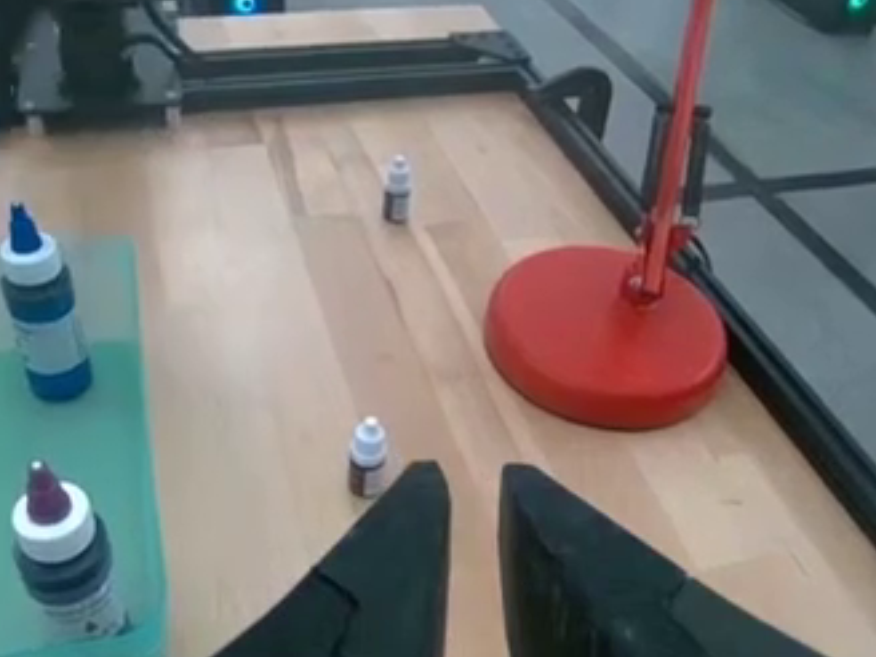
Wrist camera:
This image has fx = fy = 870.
For the quickest grab of the bigger blue bottle seen at (36,271), should the gripper parked at the left or right edge of the picture be used? -> left
If you swept your gaze across the photo from one side edge to the other, which edge, right or left, should you start from to reach the bigger blue bottle seen at (36,271) as late as possible? -> right
